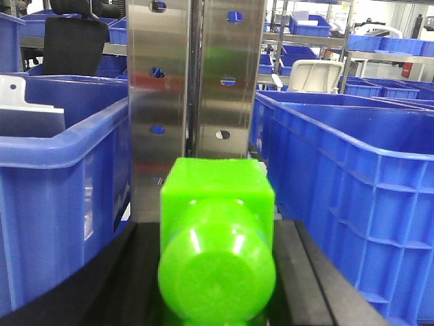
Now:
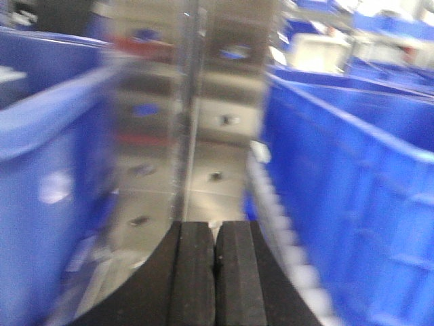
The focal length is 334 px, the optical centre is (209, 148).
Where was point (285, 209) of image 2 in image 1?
[285, 215]
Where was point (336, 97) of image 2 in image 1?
[325, 113]
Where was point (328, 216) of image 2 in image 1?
[319, 214]
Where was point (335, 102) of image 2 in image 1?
[327, 118]
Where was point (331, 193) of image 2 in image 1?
[319, 194]
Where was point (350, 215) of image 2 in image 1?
[335, 210]
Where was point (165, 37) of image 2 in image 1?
[171, 73]
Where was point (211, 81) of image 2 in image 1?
[208, 104]
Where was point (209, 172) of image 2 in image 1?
hidden
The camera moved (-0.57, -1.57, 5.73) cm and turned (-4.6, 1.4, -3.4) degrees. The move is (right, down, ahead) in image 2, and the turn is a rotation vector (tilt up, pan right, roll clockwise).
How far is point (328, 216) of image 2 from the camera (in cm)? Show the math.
In image 1: (319, 214)
Lens distortion: small
Corrected for the turn = (319, 214) rotated by (4.6, -1.4, 3.4) degrees = (305, 192)
Parallax in y = 192 - 216 = -24 px
Pixels from centre = 192 - 148 = 44 px
Depth = (focal length * move down - pixels from centre * move ahead) / parallax = (334 * (-1.57) - 44 * 5.73) / (-24) = (-524.38 - 252.12) / (-24) = -776.5 / (-24) = 32.4 cm
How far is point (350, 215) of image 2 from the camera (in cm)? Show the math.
In image 1: (335, 210)
Lens distortion: small
Corrected for the turn = (335, 210) rotated by (4.6, -1.4, 3.4) degrees = (321, 189)
Parallax in x = 321 - 350 = -29 px
Pixels from centre = 321 - 209 = 112 px
Depth = (focal length * move right - pixels from centre * move ahead) / parallax = (334 * (-0.57) - 112 * 5.73) / (-29) = (-190.38 - 641.76) / (-29) = -832.14 / (-29) = 28.7 cm
